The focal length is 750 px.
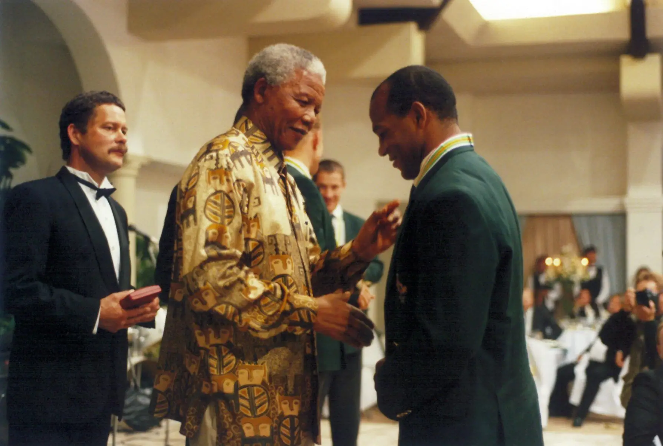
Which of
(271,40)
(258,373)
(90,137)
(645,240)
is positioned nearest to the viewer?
(258,373)

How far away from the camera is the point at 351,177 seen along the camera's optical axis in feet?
30.3

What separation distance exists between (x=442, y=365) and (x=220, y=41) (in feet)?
20.0

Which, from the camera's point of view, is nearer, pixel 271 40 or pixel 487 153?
pixel 271 40

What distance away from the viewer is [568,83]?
9.62m

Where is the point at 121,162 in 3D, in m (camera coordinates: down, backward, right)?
(-0.18, -2.25, -0.63)

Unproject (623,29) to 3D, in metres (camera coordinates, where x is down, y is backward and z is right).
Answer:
(-2.09, -8.10, 3.14)

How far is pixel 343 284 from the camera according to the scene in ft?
6.71

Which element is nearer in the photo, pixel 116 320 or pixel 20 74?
pixel 116 320

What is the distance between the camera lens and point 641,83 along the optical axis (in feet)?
28.3

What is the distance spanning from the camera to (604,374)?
6.43 meters

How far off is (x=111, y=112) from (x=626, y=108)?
8.13m

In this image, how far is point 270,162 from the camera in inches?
71.9

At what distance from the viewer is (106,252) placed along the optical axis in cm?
214

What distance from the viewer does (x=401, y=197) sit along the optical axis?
9359 millimetres

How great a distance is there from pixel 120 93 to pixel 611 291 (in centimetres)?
717

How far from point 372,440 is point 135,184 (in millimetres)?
2773

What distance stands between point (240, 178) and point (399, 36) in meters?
5.96

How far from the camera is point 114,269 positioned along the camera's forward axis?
2.19 meters

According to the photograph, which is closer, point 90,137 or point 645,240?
point 90,137

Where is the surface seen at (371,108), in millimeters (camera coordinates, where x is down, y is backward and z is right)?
(-266, -1753, 93)

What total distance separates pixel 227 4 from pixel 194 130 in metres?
1.28

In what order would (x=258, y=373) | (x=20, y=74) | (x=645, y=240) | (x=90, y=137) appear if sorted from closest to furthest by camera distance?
1. (x=258, y=373)
2. (x=90, y=137)
3. (x=20, y=74)
4. (x=645, y=240)
